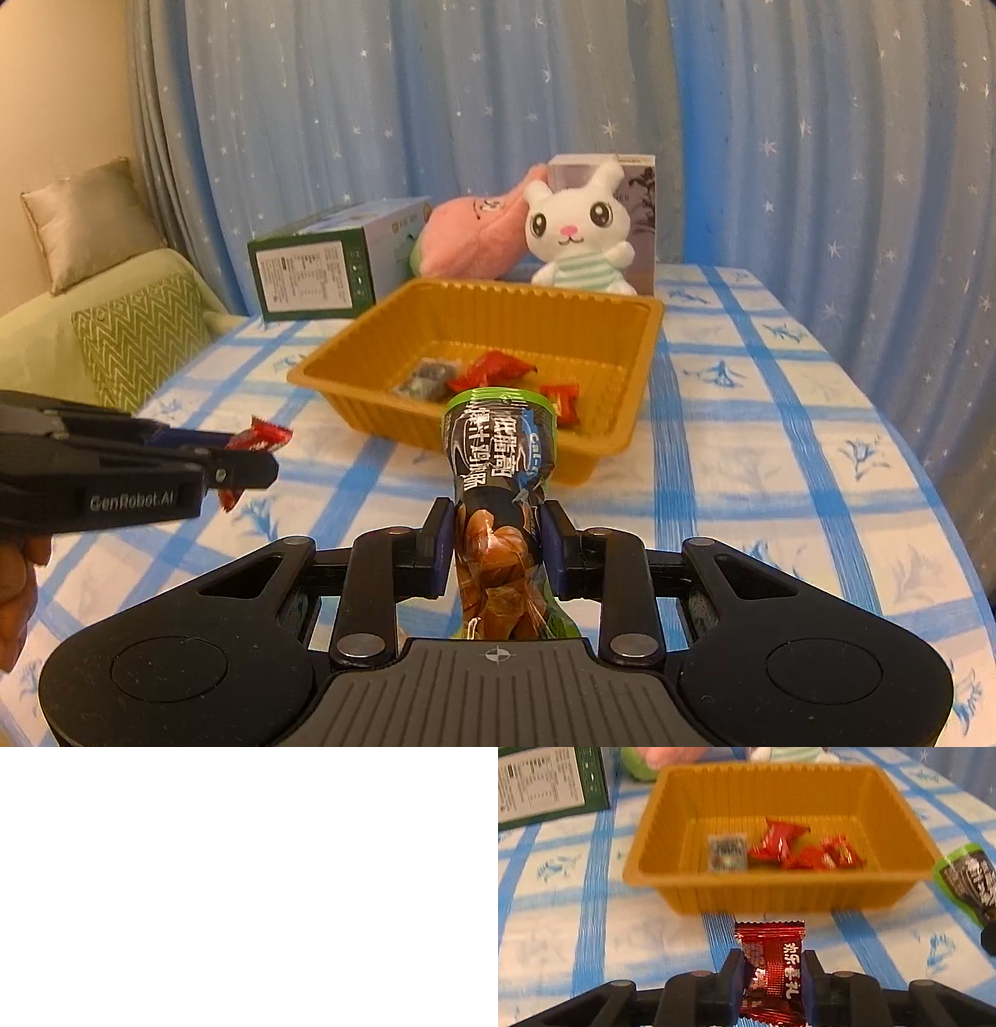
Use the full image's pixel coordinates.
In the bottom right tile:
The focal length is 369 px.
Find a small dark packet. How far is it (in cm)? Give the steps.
Pixel: (728, 851)
Opposite edges: (708, 854), (747, 853)
Size in the image = √((747 − 708)² + (854 − 853)²) = 39 px
Real size ≈ 3.9 cm
Depth = focal length × real size / size in the image = 369 × 3.9 / 39 = 36.9 cm
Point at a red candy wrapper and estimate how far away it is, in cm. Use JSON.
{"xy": [771, 971], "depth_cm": 15.3}
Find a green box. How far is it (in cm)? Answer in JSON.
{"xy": [542, 788], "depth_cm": 42.8}
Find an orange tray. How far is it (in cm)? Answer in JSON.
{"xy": [670, 852], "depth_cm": 36.3}
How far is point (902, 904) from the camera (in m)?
0.349
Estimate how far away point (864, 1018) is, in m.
0.077
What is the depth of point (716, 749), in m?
0.675
